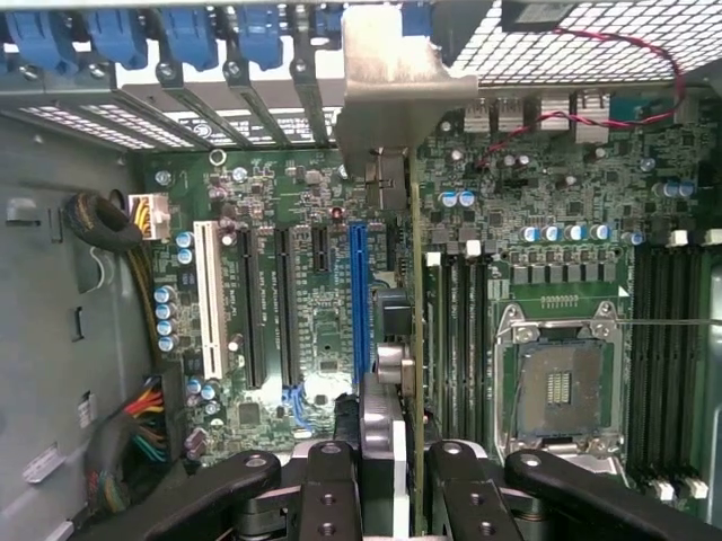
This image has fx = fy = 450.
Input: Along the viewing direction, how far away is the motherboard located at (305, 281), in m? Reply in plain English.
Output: About 0.250 metres.
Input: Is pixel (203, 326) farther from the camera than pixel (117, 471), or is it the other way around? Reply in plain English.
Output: Pixel (203, 326) is further away.
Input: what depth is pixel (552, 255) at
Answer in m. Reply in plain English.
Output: About 0.252 metres.
